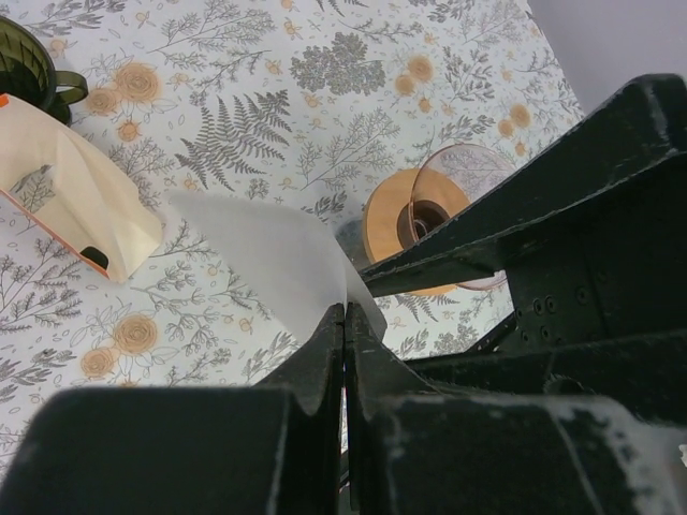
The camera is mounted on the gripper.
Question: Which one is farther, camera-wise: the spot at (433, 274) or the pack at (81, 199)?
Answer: The pack at (81, 199) sits farther back.

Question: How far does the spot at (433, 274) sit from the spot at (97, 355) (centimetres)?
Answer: My estimate is 37.8 centimeters.

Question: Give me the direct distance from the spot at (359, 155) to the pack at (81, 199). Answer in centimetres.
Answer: About 31.0 centimeters, straight-line.

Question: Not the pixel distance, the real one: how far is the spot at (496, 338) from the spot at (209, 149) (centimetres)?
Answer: Around 44.1 centimeters.

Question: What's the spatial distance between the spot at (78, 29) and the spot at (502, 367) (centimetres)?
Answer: Estimated: 52.3 centimeters.

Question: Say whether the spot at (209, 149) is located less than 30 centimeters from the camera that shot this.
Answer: No.

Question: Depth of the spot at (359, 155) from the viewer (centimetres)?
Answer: About 53.6 centimeters.

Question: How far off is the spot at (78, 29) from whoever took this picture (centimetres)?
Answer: 43.1 centimeters from the camera.

